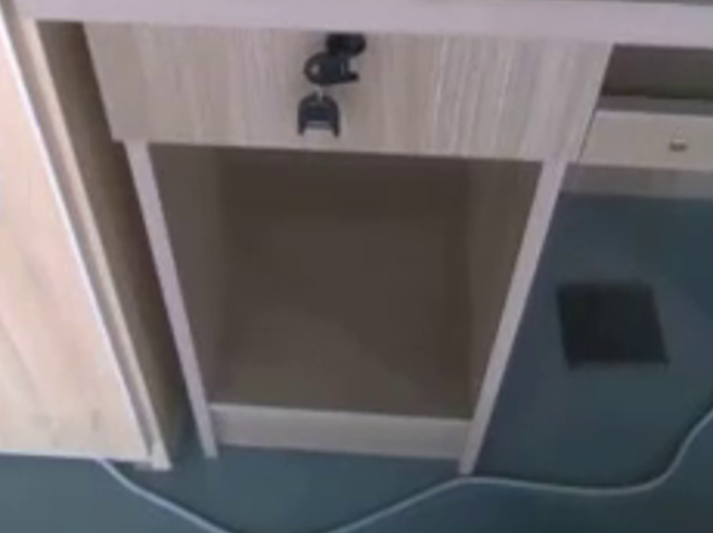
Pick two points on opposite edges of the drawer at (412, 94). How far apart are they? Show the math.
True size ≈ 29.4 cm
Edge pixels: (101, 82), (594, 102)
Apparent size = √((594 - 101)² + (102 - 82)²) = 493 px
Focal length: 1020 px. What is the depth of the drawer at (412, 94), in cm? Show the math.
Distance from the camera = focal length × true size / apparent size = 1020 × 29.4 / 493 = 60.8 cm
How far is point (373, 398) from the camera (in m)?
1.018
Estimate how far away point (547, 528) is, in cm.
107.5
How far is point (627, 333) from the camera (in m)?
1.194
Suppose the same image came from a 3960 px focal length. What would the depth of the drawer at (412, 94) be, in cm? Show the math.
Distance from the camera = focal length × true size / apparent size = 3960 × 29.4 / 493 = 236.2 cm
